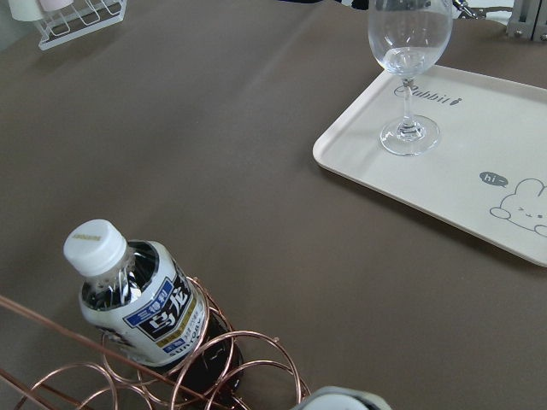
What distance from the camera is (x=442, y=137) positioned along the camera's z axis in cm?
47.5

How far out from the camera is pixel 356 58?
61.6cm

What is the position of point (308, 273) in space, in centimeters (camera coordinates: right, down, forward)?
(3.5, 7.4, 41.5)

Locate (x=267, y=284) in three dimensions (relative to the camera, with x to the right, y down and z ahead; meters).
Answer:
(-0.007, 0.086, 0.421)

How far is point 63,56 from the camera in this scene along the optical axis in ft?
3.071

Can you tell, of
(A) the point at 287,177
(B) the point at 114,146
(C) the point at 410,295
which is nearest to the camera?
(C) the point at 410,295

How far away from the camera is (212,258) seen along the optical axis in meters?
0.461

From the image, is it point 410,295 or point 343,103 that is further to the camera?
point 343,103

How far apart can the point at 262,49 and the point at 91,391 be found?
58.4 cm

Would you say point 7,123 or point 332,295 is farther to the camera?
point 7,123

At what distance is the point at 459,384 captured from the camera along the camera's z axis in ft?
1.044

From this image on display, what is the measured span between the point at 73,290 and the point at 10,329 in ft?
0.282

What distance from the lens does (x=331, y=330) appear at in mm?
373

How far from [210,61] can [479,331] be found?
0.620 metres

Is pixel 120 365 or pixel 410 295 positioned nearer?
pixel 410 295

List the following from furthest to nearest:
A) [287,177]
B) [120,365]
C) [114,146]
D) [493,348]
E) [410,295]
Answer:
[114,146] > [287,177] > [120,365] > [410,295] > [493,348]

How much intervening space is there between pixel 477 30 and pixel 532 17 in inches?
3.01

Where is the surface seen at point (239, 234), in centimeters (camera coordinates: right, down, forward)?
(-4.2, 3.7, 47.1)

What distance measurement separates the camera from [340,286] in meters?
0.397

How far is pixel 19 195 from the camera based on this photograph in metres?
0.642

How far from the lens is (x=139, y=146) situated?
2.077 feet

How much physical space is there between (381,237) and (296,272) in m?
0.098

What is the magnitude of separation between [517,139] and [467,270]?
0.583ft
